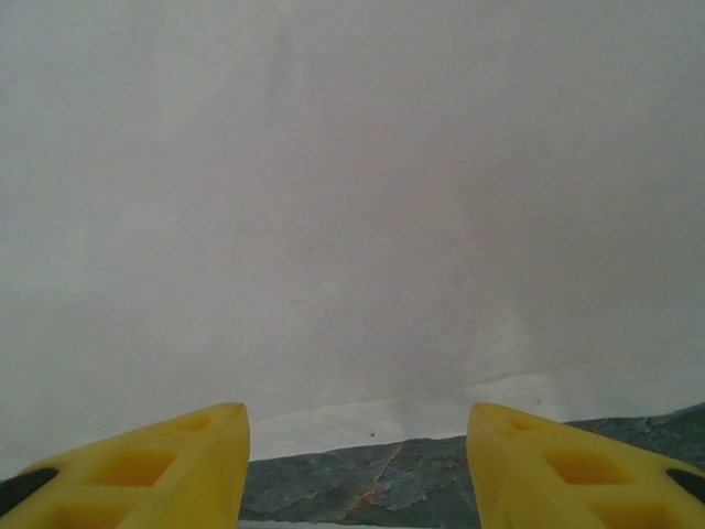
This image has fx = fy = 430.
[request] ok so the shirt located at <353, 198> and the surface at <24, 83>, which one is further away from the camera in this shot
[reply] The more distant is the surface at <24, 83>.
[request] closer one? the surface at <514, 347> / the surface at <147, 357>
[reply] I'd say the surface at <514, 347>.
[request] is the surface at <608, 359> behind the surface at <93, 123> depth-wise
[reply] No.
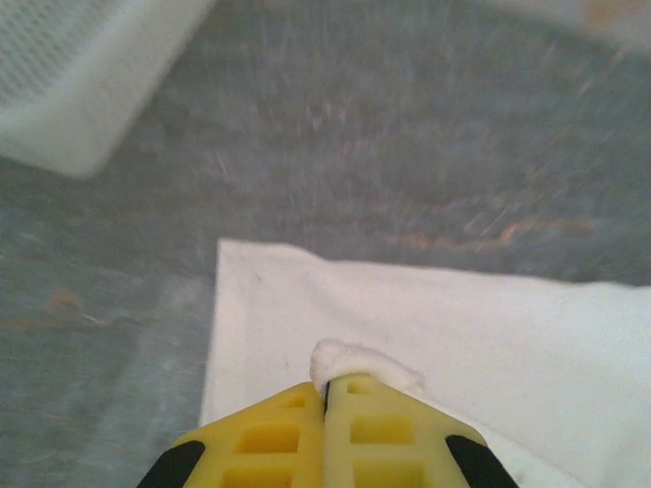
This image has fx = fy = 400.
[request] ok so the surface at <279, 163> and the surface at <606, 151>, which one is further away from the camera in this shot
[reply] The more distant is the surface at <606, 151>.
[request] closer one? the surface at <160, 413> / the surface at <252, 273>
[reply] I'd say the surface at <160, 413>.
[request] is the surface at <162, 161> behind the surface at <261, 398> depth-wise
[reply] Yes.
